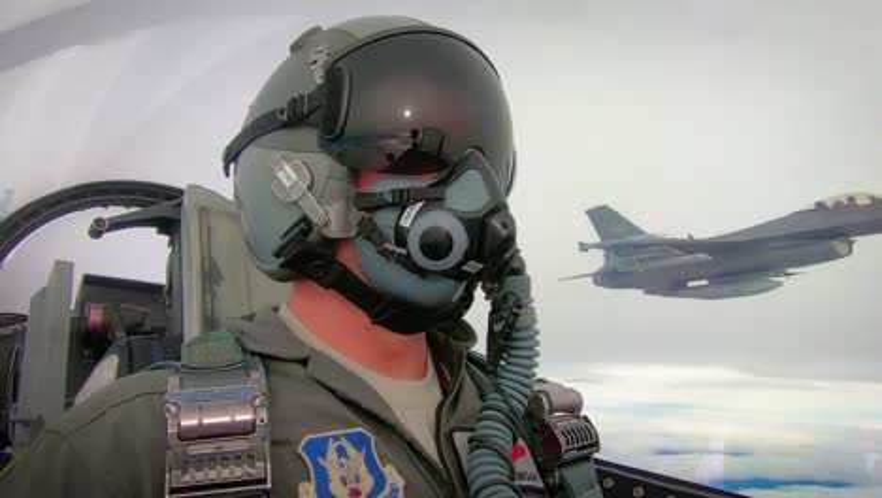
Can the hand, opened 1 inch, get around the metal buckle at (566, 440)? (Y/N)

N

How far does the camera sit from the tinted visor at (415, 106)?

~43.9 inches

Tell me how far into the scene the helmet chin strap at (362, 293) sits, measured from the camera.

~44.1 inches

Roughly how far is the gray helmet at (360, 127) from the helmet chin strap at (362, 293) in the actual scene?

~6.2 inches

